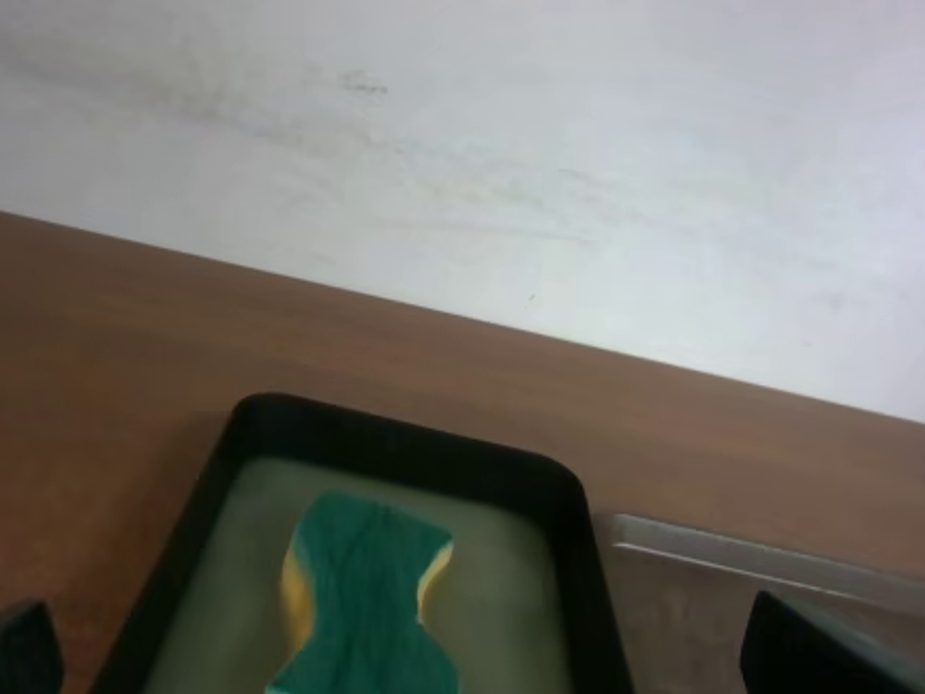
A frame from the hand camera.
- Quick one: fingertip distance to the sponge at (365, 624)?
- From the fingertips, the distance to the sponge at (365, 624) comes to 18.5 cm.
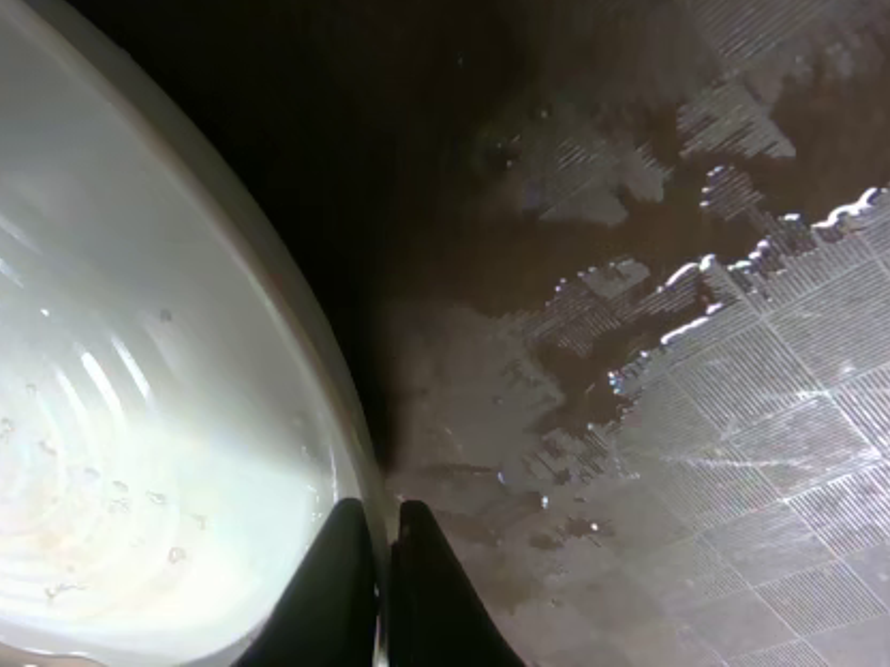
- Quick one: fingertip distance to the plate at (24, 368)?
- From the fingertips, the distance to the plate at (24, 368) comes to 6.6 cm.
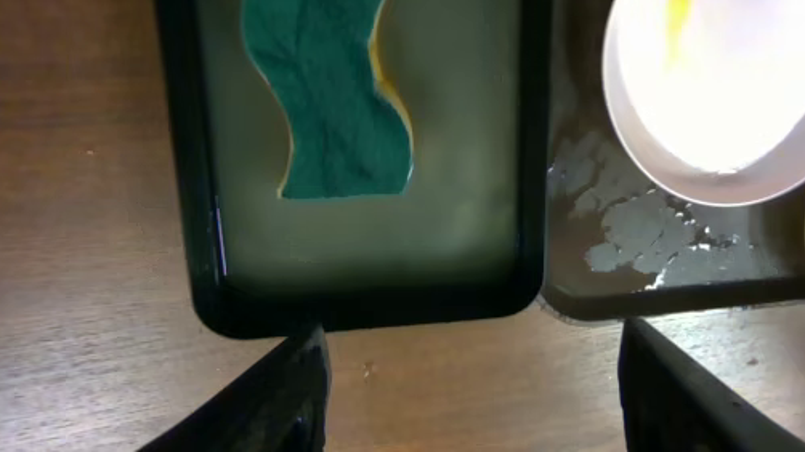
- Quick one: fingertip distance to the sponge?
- From the fingertips, the distance to the sponge comes to 19.8 cm.
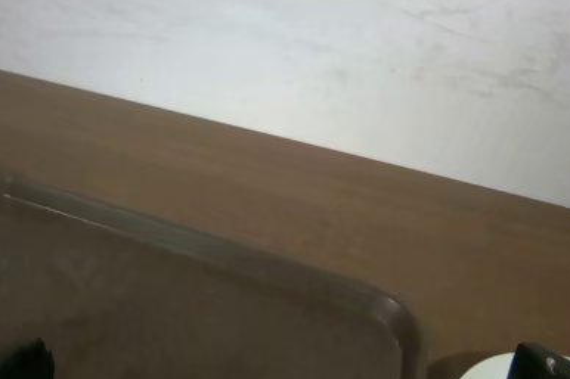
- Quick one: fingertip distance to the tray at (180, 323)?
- From the fingertips, the distance to the tray at (180, 323) comes to 24.3 cm.
